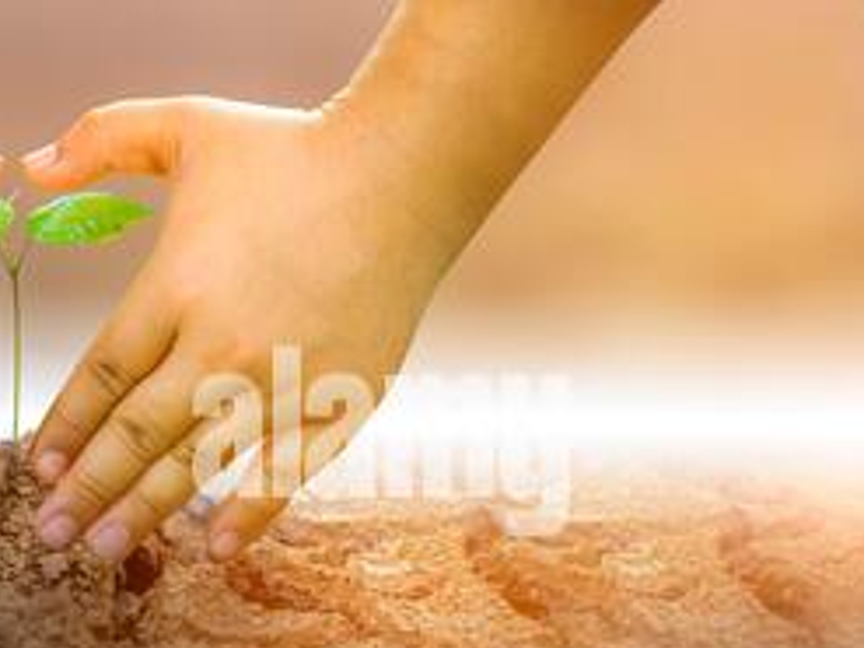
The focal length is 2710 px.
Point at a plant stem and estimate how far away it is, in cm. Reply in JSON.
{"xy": [19, 331], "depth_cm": 81.0}
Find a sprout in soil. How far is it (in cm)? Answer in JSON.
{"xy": [36, 229], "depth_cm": 74.7}
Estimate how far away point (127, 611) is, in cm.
76.9
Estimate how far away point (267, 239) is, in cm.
74.8
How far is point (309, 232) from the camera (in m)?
0.75
